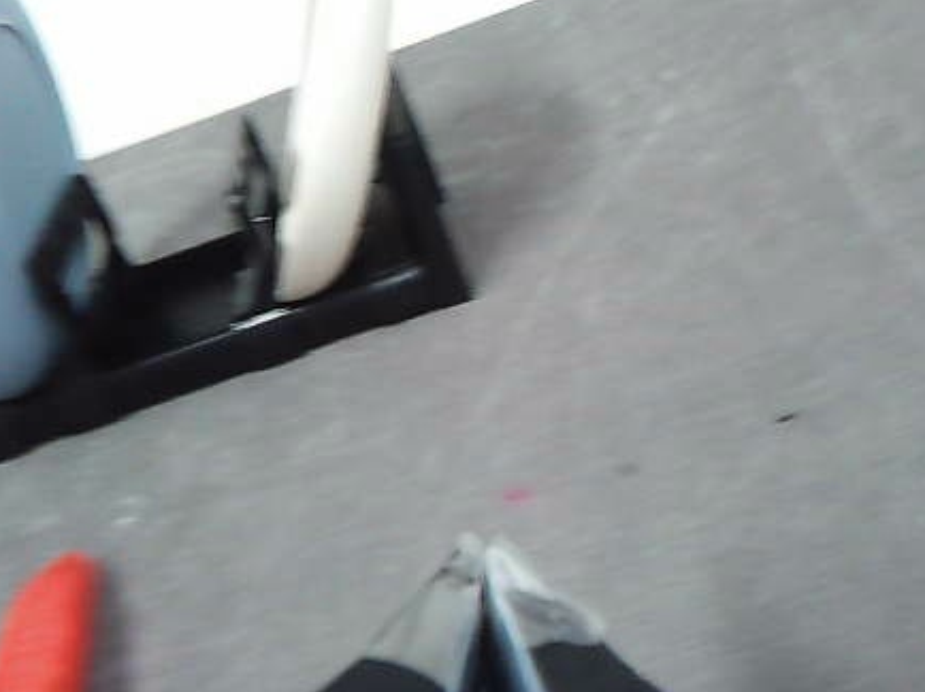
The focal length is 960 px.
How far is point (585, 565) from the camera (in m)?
0.28
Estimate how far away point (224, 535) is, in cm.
33.3
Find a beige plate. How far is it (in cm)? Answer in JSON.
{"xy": [337, 79], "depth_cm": 34.0}
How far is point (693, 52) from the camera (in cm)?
55.7
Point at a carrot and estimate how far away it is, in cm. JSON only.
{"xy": [28, 671], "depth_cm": 29.6}
